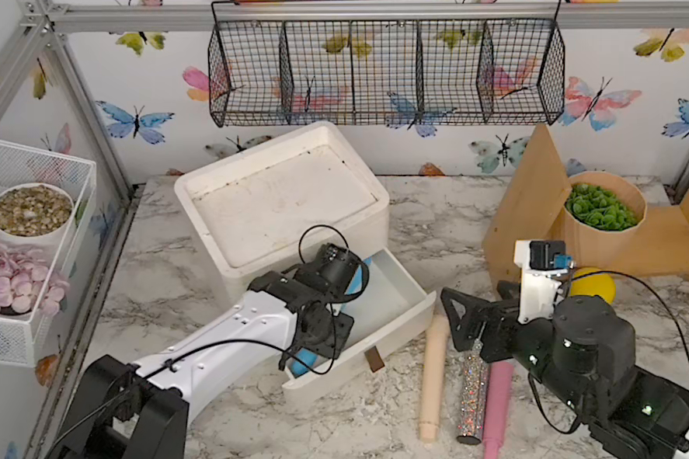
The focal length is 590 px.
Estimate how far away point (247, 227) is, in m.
0.854
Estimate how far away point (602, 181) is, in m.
0.966
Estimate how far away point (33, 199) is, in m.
0.738
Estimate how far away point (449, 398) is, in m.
0.939
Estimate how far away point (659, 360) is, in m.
0.986
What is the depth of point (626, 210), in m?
0.948
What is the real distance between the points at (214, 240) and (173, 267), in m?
0.336
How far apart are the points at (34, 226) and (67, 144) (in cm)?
41.5
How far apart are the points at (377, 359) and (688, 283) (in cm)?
62.2
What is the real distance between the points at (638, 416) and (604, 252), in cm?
45.6
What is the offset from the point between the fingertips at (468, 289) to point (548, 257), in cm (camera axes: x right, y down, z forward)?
6.4, -4.2, -12.0
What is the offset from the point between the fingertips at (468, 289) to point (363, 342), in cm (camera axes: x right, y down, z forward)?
-13.4, 8.4, 10.4
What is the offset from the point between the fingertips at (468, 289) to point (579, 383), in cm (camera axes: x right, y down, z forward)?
8.4, 8.2, -15.6
